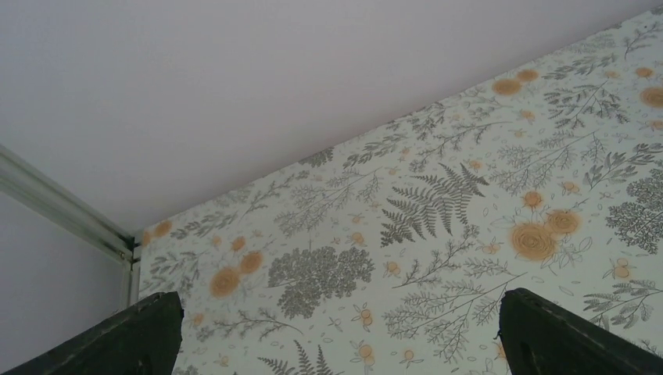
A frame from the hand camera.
shallower of point <125, 22> and point <504, 96>: Point <125, 22>.
shallower of point <307, 205> and point <20, 20>: Point <20, 20>.
shallower of point <479, 83> and point <573, 118>: Point <573, 118>.
